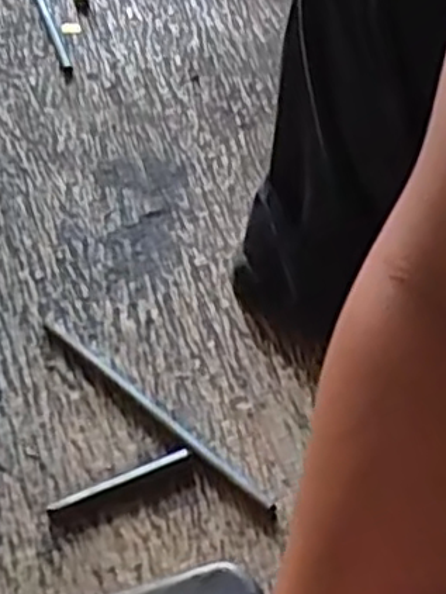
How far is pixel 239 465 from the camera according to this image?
0.657 m

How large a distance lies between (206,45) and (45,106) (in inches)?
7.99

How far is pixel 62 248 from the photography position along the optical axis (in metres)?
0.790

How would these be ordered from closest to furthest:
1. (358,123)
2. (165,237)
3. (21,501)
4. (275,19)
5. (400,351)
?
(400,351), (358,123), (21,501), (165,237), (275,19)

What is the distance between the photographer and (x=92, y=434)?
68.0 cm

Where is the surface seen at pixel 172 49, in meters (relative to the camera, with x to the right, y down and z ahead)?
(-0.060, -0.291, 0.950)

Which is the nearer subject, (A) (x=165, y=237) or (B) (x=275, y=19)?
(A) (x=165, y=237)

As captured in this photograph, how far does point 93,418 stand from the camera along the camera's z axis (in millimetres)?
687

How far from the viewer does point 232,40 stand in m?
0.959

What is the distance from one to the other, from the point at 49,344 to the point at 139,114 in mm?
299

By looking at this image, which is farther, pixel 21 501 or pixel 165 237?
pixel 165 237

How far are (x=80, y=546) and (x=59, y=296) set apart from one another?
0.738 ft

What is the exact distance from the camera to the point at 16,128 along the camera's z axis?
0.881 metres

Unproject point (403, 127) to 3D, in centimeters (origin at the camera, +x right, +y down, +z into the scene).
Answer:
(8.3, -7.8, 37.5)

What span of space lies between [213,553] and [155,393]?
0.449 feet

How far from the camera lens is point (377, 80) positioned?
372 mm

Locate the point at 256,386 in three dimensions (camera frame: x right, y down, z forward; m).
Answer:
(0.028, 0.072, 0.700)

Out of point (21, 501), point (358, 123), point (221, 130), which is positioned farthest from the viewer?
point (221, 130)

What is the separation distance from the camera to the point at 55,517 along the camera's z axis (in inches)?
25.10

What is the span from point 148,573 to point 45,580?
73 millimetres

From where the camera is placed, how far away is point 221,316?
74.1 centimetres

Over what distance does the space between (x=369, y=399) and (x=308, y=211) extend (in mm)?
188

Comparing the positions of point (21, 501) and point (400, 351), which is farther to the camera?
point (21, 501)
